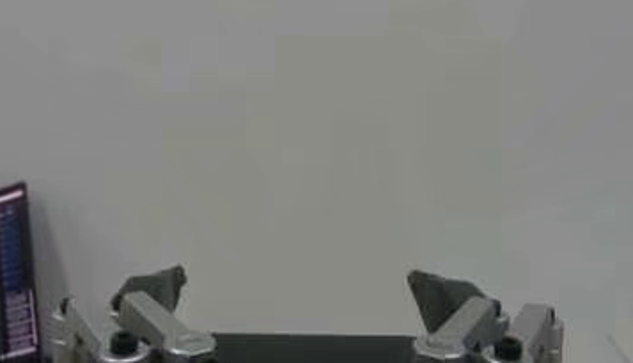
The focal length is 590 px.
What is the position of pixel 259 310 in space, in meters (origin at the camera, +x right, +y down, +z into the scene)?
(-0.074, 0.164, 0.757)

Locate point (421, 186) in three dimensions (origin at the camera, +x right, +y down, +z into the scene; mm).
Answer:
(124, 5, 713)

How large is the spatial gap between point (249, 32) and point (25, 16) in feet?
1.076

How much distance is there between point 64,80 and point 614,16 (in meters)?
0.693

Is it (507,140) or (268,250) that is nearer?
(507,140)

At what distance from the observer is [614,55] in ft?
2.185

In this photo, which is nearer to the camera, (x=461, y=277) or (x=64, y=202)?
(x=461, y=277)

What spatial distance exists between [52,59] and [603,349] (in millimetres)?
783

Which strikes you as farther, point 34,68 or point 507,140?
point 34,68

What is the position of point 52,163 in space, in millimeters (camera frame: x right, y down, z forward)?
(-370, -24, 790)

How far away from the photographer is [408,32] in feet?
2.295

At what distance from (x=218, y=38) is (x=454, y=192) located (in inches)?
13.82

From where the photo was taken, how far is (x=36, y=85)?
783mm

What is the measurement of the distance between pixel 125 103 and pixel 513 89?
0.492 metres

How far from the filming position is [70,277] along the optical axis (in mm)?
798

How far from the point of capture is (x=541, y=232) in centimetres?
69.6

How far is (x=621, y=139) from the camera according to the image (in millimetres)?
674

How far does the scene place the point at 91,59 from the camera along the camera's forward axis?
766mm

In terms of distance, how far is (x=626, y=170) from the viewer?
676mm

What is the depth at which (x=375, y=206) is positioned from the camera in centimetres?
72.4

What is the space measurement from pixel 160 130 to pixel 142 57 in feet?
0.329
